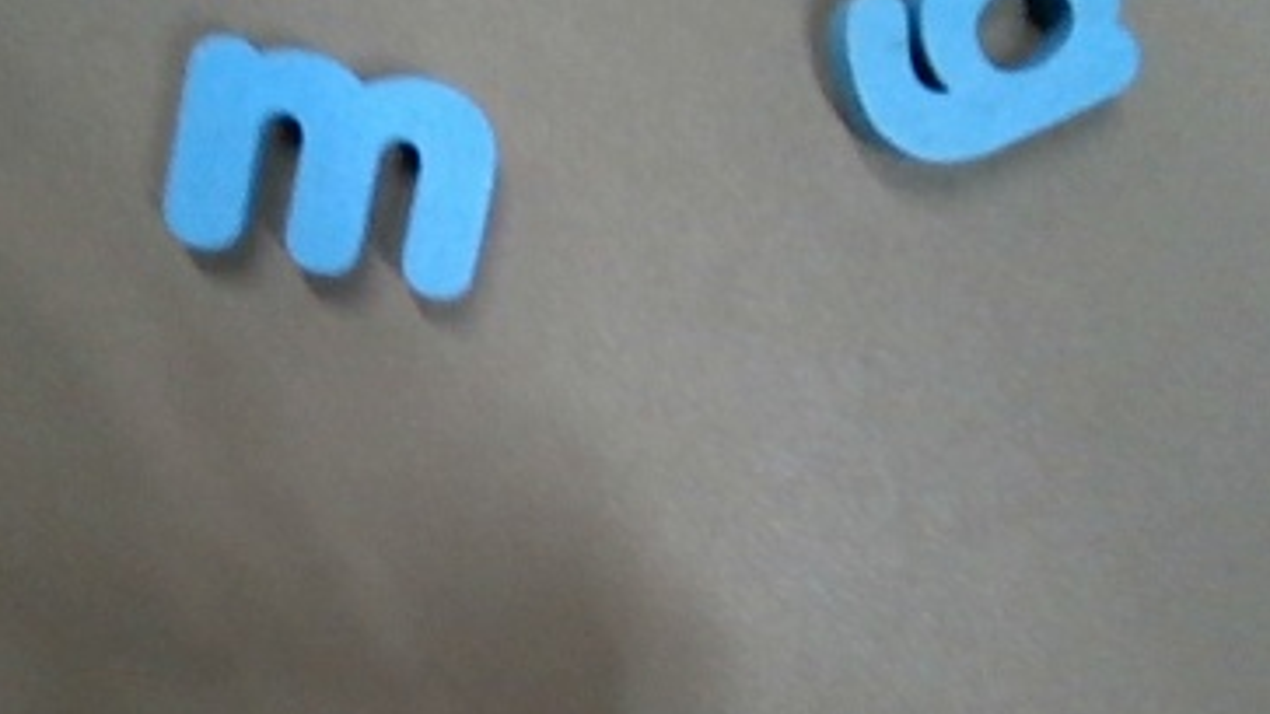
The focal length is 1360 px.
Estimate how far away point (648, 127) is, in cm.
16.4
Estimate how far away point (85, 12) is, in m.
0.158
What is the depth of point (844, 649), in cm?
17.8
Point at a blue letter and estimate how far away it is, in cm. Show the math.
Position in the image: (243, 85)
Edge pixels: (310, 270), (352, 75)
Size in the image = sqrt((352 - 310)**2 + (270 - 75)**2) = 199 px
Physical size ~ 2.3 cm
Depth = focal length * physical size / size in the image = 1360 * 2.3 / 199 = 15.7 cm
